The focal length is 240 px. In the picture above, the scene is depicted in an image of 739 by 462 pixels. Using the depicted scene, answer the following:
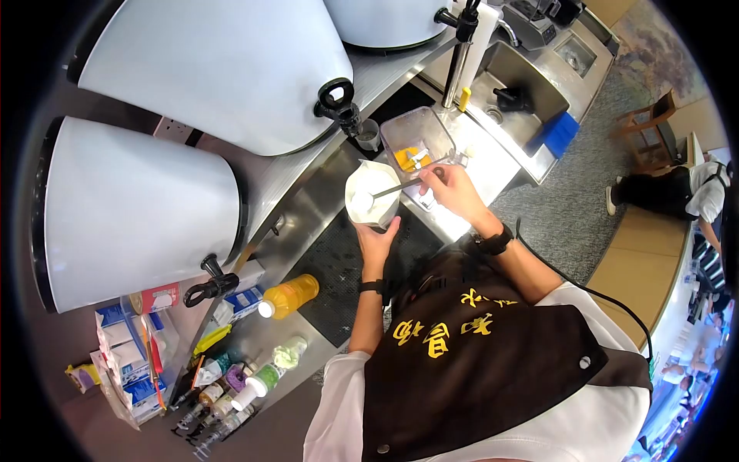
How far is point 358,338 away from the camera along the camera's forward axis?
18.19 inches

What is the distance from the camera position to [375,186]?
1.723 feet

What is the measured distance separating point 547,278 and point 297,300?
1.868 ft

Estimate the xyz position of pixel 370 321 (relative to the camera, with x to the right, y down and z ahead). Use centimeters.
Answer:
(-2.2, 17.4, 48.7)

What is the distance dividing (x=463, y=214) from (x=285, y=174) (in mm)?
298

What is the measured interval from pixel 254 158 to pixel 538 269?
1.729ft

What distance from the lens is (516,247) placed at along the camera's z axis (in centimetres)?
35.9

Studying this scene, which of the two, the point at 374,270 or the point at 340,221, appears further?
the point at 340,221

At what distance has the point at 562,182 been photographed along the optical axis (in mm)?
1285

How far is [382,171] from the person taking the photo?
0.534 metres

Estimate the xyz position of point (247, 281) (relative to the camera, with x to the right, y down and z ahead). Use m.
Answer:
(-0.425, 0.131, 0.660)

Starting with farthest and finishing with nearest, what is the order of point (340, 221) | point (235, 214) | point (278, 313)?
point (340, 221), point (278, 313), point (235, 214)

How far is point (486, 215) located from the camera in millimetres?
371

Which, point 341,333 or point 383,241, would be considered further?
point 341,333

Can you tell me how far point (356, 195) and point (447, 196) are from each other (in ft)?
0.690

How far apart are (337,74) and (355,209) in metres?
0.296

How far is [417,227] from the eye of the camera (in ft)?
2.233

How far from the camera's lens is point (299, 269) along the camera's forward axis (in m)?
0.741

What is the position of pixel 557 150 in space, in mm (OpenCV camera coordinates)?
(625, -315, 615)

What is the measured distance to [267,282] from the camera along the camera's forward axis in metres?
0.761

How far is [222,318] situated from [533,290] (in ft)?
2.656

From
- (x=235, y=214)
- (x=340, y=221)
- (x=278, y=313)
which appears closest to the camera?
(x=235, y=214)

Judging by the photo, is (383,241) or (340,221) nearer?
(383,241)
